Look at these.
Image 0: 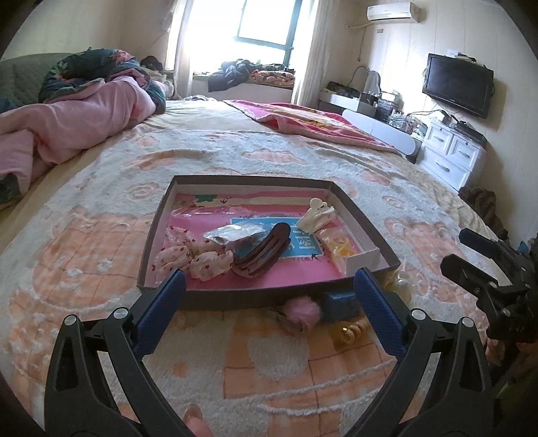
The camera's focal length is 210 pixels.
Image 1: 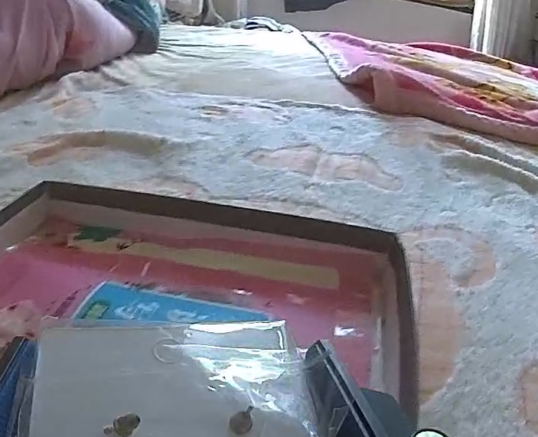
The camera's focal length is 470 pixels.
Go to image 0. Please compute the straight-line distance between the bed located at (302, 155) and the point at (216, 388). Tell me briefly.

Best guess: 606mm.

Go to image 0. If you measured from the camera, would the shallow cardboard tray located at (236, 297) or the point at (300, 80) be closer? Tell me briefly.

Should be the shallow cardboard tray located at (236, 297).

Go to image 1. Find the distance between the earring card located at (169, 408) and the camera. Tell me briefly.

Maybe 91mm.

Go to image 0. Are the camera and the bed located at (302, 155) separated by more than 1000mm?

No.

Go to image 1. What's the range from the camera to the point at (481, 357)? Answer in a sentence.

I'd say 285mm.

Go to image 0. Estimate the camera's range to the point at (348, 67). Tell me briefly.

Depth: 2400mm.

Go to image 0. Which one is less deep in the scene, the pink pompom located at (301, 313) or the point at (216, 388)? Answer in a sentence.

The point at (216, 388) is in front.

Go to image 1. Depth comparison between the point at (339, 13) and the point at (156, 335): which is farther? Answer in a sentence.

That would be the point at (339, 13).

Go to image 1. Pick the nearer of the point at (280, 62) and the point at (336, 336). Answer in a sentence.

That would be the point at (336, 336).

